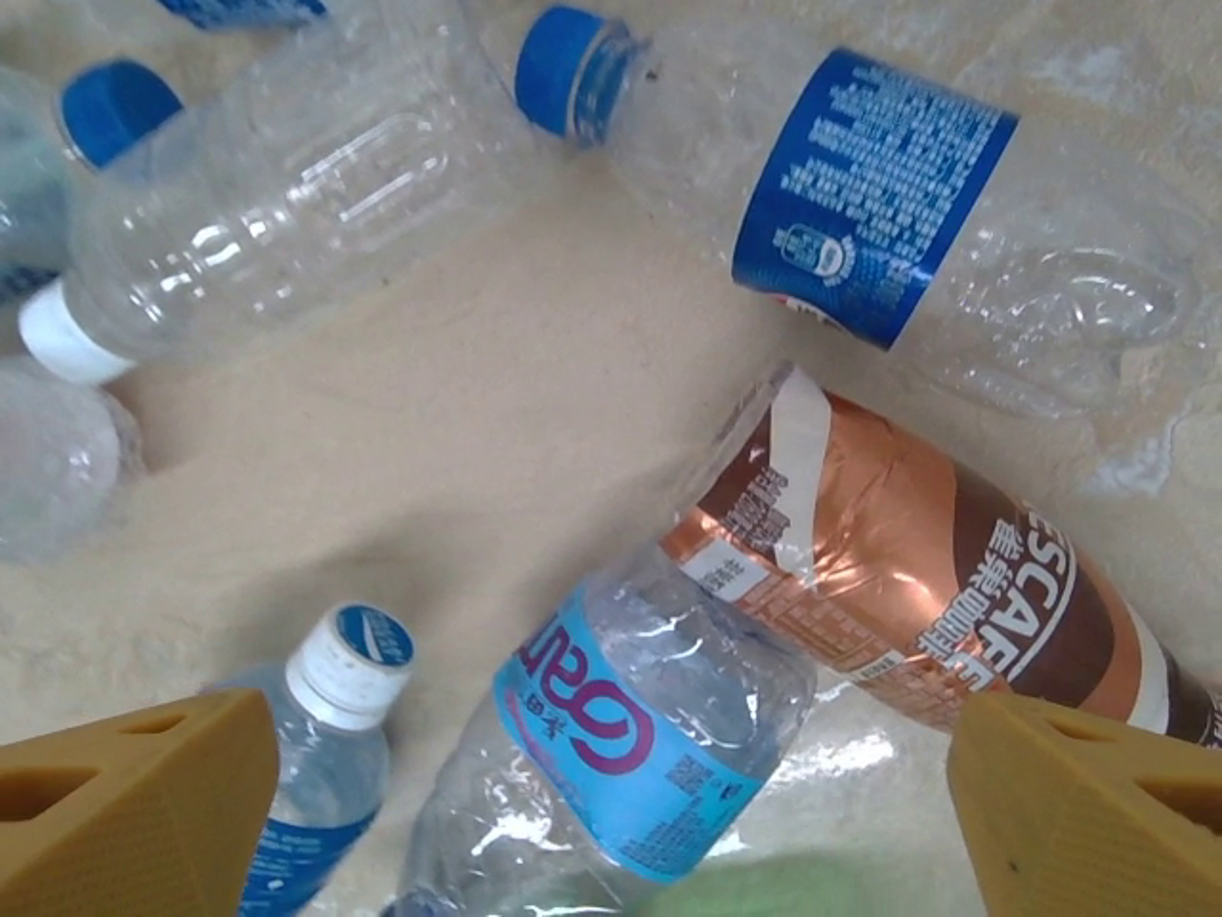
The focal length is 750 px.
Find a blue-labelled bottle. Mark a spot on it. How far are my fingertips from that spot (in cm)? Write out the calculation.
Where the fingertips would meet: at (611, 725), depth ≈ 9.4 cm
Blue-labelled bottle: at (869, 191), depth ≈ 15.1 cm
Forward = object depth - fingertip depth = 15.1 - 9.4 = 5.7 cm
Right of the fingertips ≈ 5.2 cm
Down from the fingertips ≈ -8.7 cm
Straight-line distance = sqrt(forward^2 + right^2 + down^2) = sqrt(5.7^2 + 5.2^2 + (-8.7)^2) = 11.6 cm
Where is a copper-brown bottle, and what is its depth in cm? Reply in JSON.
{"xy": [917, 554], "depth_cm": 15.0}
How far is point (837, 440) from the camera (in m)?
0.153
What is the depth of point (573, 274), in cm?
22.5
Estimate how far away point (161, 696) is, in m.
0.272
